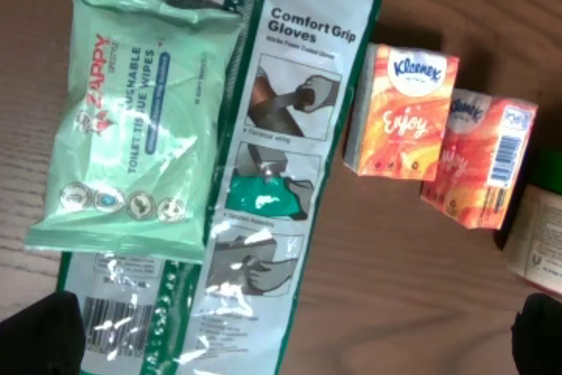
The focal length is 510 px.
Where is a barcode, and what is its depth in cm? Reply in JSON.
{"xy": [115, 321], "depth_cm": 27.4}
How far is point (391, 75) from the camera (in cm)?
27.1
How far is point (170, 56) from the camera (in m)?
0.233
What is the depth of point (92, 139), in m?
0.232
